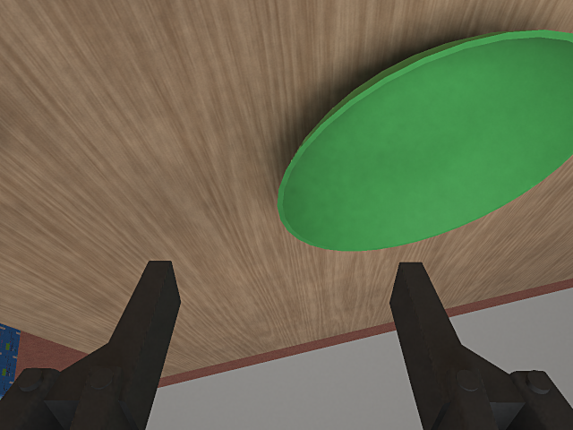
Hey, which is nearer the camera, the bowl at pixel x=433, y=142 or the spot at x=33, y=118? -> The spot at x=33, y=118
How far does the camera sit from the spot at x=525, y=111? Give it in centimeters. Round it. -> About 23 centimeters
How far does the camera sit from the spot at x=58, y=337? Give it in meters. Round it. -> About 0.41 meters
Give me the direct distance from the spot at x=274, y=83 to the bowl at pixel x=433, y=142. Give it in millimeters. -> About 116 millimeters
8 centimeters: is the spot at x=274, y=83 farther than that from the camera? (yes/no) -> Yes
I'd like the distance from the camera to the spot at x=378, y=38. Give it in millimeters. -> About 176 millimeters
